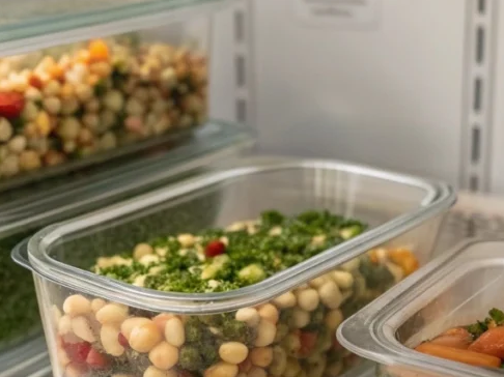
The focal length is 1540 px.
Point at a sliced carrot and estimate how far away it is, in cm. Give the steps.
Position in the image: (459, 355)
Edge pixels: (418, 347), (501, 364)
Size in the image = √((501 − 418)² + (364 − 347)²) = 85 px
Actual size ≈ 2.8 cm
Depth = focal length × actual size / size in the image = 1540 × 2.8 / 85 = 50.7 cm
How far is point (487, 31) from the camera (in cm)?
68.9
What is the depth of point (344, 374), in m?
0.595
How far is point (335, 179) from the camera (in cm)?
69.0
